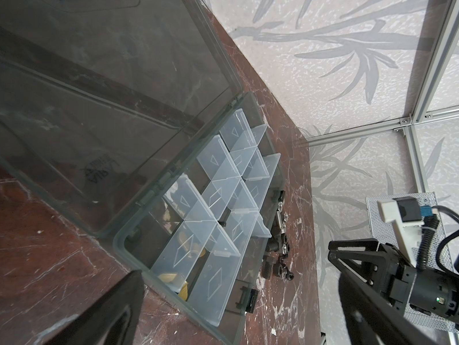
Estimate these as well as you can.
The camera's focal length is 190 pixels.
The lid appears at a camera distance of 0.183 metres.
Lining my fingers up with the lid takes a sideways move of 0.134 metres left.
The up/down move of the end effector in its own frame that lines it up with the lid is 0.076 metres up.
